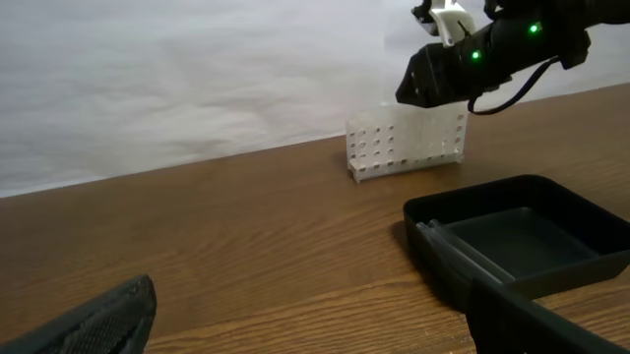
Along the approach direction, how far is the white rack at (404, 138) past the fingertips? Reply in plain English. -> Measured along the approach axis, the fingertips are short of the white rack at (404, 138) by 38.7 cm.
Is the white rack at (404, 138) on the gripper's right or left side? Reply in plain English. -> The white rack at (404, 138) is positioned to the gripper's right.
